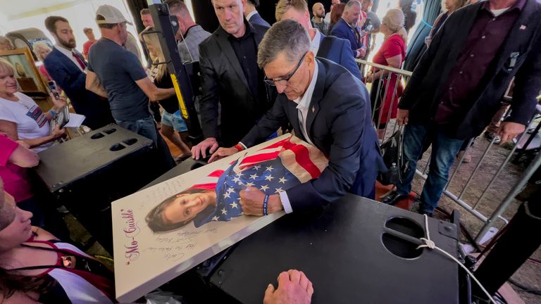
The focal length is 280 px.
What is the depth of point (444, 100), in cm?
179.1
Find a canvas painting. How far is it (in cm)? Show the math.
Position in the image: (200, 212)
Edge pixels: (115, 265), (310, 145)
Span in pixels = √((310 - 115)² + (265 - 145)²) = 229 px
True span ≈ 79.4 cm
Depth = focal length · true span / span in pixels = 280 · 79.4 / 229 = 97.1 cm
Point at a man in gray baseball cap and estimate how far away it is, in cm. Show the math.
Position in the image: (124, 79)
Edge pixels: (96, 12), (163, 168)
Span in pixels = √((163 - 96)² + (168 - 12)²) = 170 px
True span ≈ 129.3 cm
Depth = focal length · true span / span in pixels = 280 · 129.3 / 170 = 213.0 cm
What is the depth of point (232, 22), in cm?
173.8
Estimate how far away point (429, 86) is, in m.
1.845
